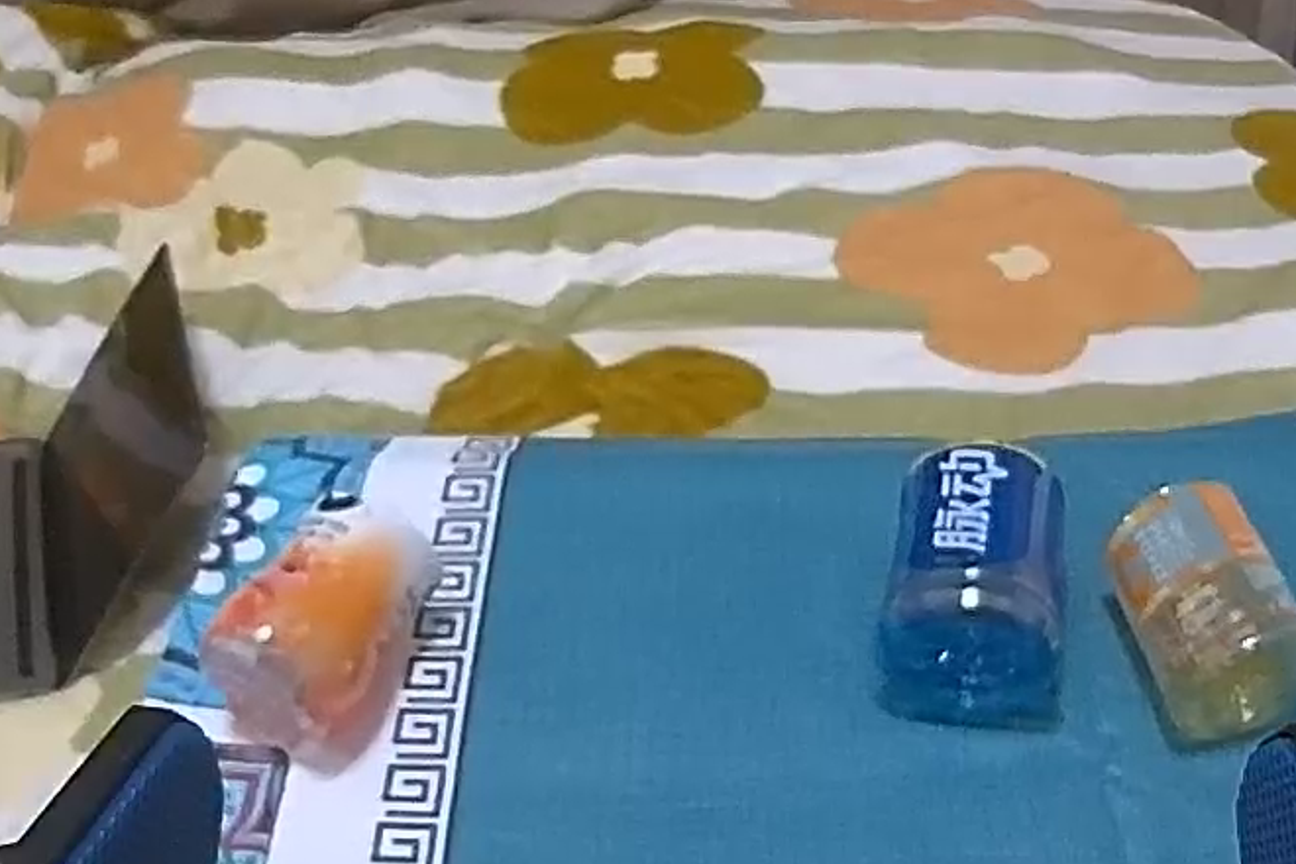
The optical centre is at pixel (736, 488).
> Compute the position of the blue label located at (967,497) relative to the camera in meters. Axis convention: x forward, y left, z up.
(0.420, -0.081, -0.043)
